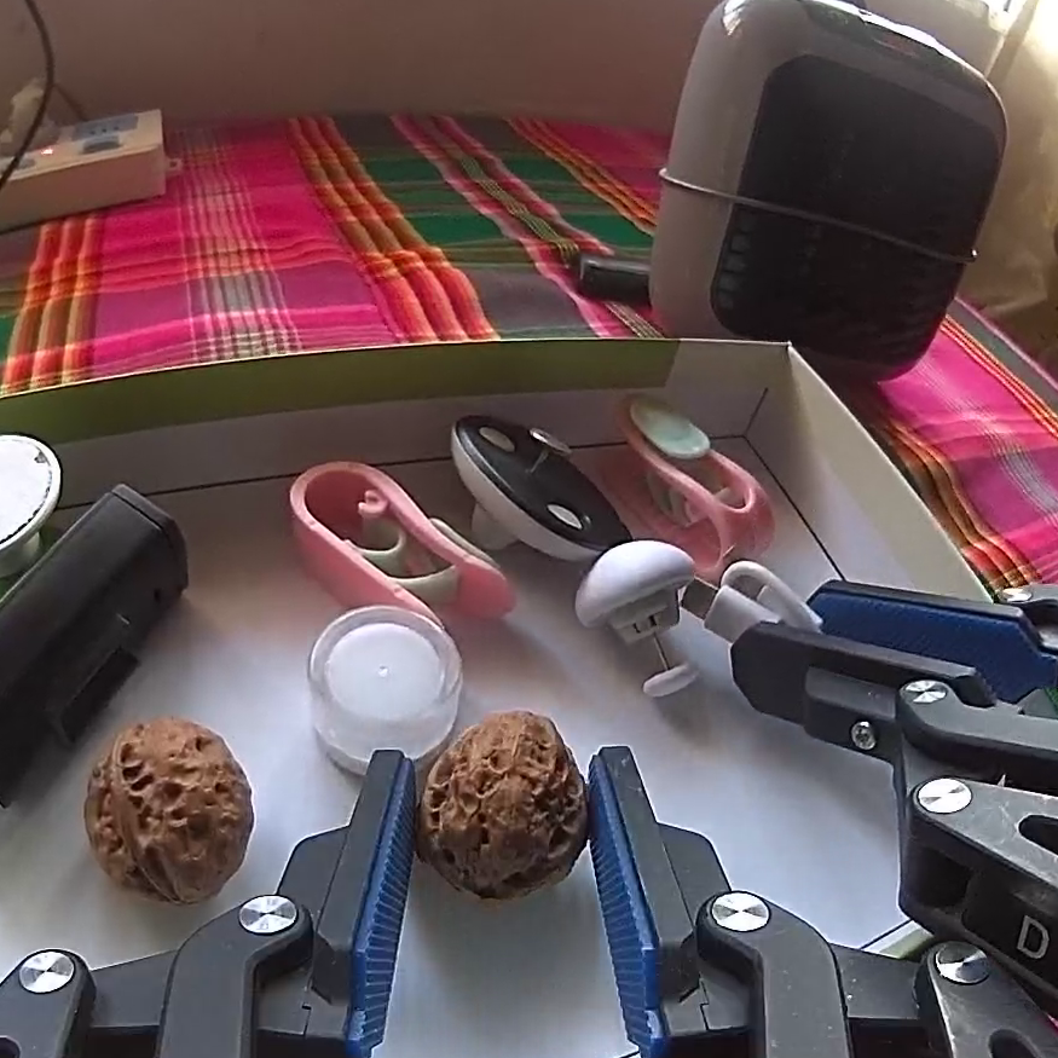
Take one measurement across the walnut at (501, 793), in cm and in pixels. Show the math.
Actual size ≈ 2.9 cm
Opposite edges: (501, 712), (501, 901)
Size in pixels = 901 − 712 = 189 px
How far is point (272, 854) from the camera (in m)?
0.12
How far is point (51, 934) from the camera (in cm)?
10.0
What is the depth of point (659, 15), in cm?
38.5
